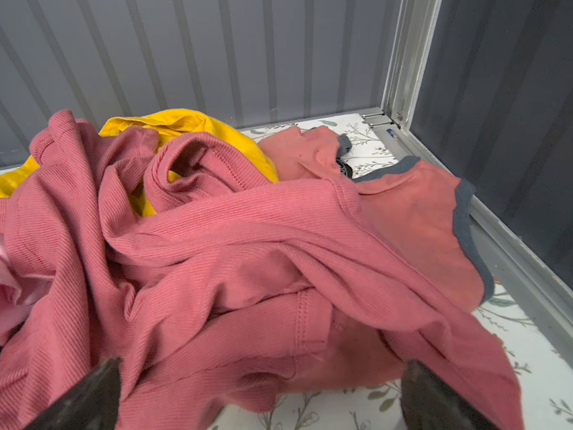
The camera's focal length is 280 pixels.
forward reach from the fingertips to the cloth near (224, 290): 5.6 centimeters
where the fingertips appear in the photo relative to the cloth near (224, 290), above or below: below
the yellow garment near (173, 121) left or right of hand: left
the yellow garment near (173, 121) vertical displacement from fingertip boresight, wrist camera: up: 2.8 centimeters
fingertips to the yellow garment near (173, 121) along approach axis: 27.6 centimeters
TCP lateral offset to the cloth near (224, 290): left: 1.9 centimeters
